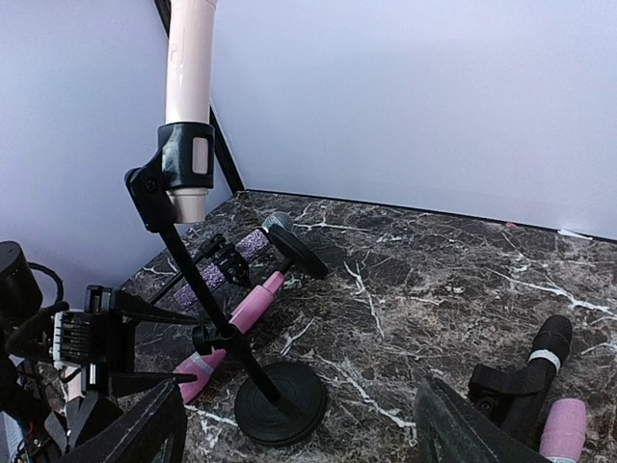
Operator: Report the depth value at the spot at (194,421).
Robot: 14 in
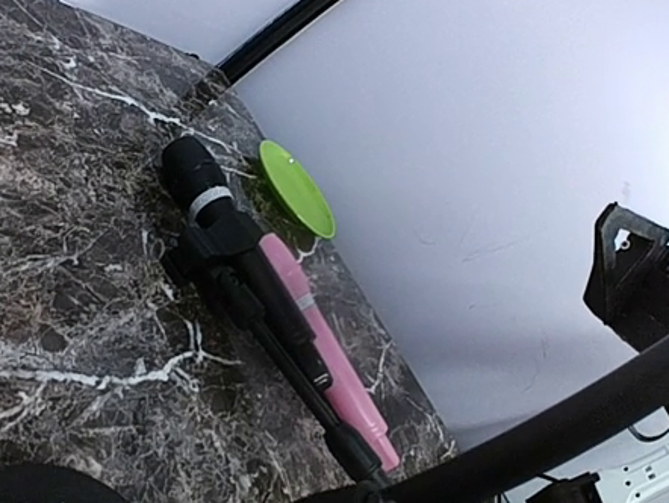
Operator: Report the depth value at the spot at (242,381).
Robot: 14 in
